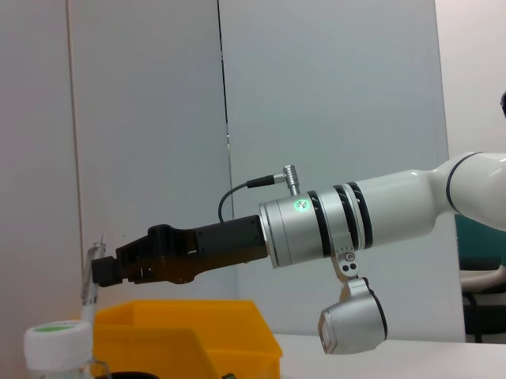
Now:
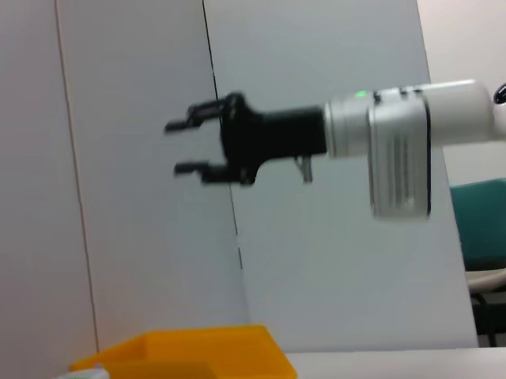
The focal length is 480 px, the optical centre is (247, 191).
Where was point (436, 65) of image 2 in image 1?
[449, 61]
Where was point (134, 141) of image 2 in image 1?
[137, 107]
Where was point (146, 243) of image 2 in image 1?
[142, 211]
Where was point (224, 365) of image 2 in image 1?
[210, 337]
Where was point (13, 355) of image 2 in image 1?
out of view
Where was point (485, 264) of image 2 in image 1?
[479, 265]
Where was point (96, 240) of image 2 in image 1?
[92, 202]
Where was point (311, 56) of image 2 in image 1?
[323, 36]
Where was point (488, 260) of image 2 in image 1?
[482, 261]
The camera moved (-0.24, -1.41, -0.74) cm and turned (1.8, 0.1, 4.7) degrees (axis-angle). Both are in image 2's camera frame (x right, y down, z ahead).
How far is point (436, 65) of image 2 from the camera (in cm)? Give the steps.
In image 1: (449, 61)
Lens distortion: small
Corrected for the turn = (449, 61) rotated by (-1.8, -0.1, -4.7) degrees = (436, 61)
Shift in y = 61 − 65 = -4 px, too small to triangulate
Depth ≈ 234.9 cm
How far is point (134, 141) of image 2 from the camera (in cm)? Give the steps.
In image 1: (137, 107)
Lens distortion: small
Corrected for the turn = (137, 107) rotated by (-1.8, -0.1, -4.7) degrees = (131, 132)
Shift in y = 132 − 141 = -9 px, too small to triangulate
Depth ≈ 72.0 cm
